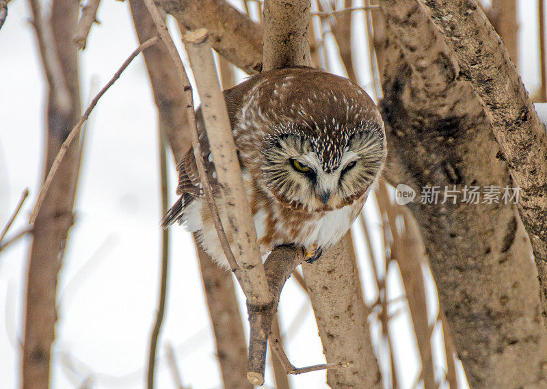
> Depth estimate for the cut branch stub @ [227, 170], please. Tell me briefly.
36.9 centimetres or so.
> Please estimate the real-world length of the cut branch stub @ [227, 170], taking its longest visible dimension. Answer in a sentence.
That's around 12.8 centimetres.
